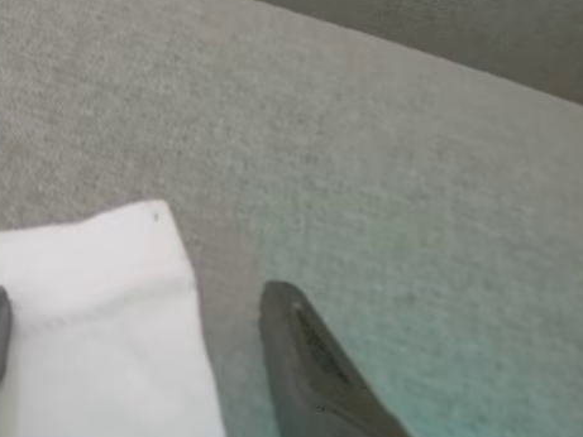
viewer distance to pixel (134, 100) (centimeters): 13
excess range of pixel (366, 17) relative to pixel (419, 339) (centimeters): 17
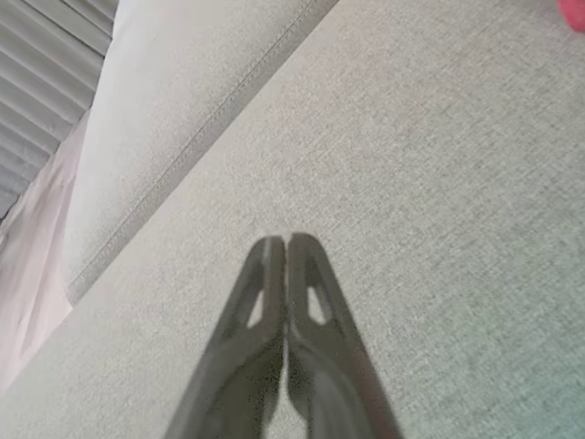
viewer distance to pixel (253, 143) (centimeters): 35
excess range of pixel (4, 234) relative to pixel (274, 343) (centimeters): 346
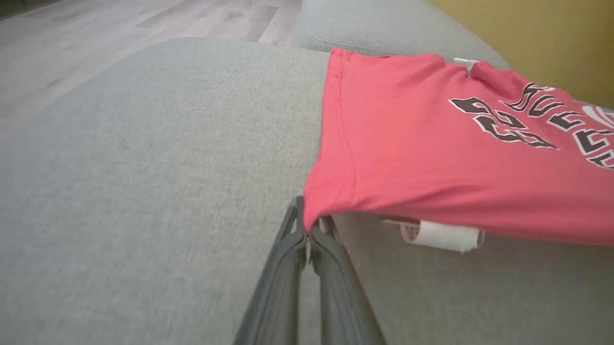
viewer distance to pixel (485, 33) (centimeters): 73
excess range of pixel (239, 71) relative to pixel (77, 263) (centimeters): 14
